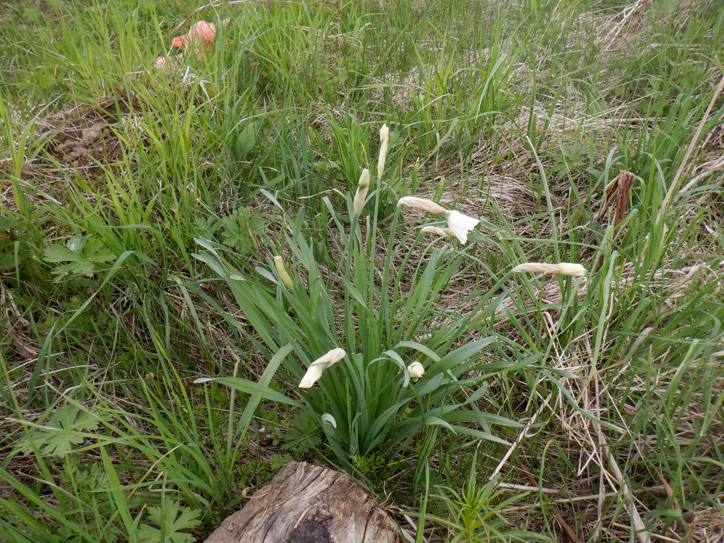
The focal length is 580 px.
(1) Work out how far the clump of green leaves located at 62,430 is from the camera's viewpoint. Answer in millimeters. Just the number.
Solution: 508
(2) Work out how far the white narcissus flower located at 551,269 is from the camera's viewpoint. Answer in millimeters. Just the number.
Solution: 505
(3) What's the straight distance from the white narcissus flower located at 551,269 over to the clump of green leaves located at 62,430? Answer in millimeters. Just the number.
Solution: 451
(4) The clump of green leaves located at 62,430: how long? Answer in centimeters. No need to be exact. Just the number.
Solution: 9
